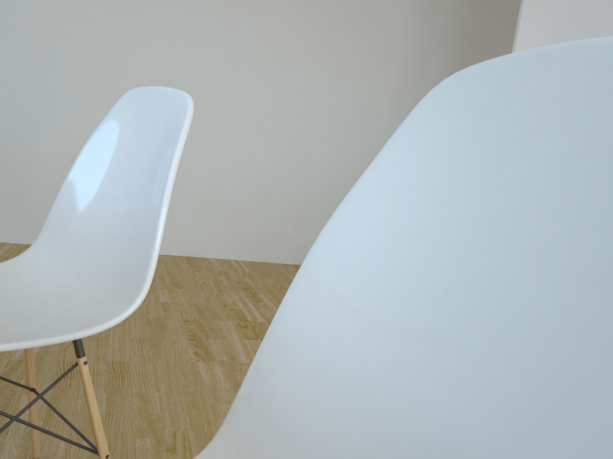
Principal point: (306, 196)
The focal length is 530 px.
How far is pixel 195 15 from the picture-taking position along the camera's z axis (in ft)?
11.1

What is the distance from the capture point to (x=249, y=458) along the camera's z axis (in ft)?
1.51

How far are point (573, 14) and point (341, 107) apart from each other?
1.59m

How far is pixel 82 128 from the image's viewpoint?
10.6 ft

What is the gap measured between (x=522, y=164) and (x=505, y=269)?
66mm

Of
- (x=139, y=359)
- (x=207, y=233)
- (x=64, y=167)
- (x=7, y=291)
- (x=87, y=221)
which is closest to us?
(x=7, y=291)

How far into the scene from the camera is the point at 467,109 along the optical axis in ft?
1.26

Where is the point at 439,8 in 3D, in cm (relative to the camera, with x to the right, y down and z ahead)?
(99, -140, 394)

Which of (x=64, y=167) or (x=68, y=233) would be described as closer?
(x=68, y=233)

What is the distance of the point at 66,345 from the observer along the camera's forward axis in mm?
1892

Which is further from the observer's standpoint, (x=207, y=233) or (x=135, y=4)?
(x=207, y=233)

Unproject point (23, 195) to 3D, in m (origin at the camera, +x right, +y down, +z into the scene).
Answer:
(-1.70, -0.01, 3.18)

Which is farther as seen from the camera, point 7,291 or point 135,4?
point 135,4

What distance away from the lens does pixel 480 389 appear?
29 cm

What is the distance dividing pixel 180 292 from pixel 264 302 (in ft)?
1.43

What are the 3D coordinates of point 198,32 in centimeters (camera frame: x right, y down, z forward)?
(-69, -105, 340)

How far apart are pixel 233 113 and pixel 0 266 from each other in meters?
2.53

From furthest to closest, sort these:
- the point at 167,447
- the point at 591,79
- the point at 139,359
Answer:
the point at 139,359
the point at 167,447
the point at 591,79

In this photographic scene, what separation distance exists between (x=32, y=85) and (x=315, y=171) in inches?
73.4

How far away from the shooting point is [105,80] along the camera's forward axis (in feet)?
10.7

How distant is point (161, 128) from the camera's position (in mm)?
1068

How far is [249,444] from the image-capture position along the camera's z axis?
0.47 meters

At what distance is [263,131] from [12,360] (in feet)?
7.35
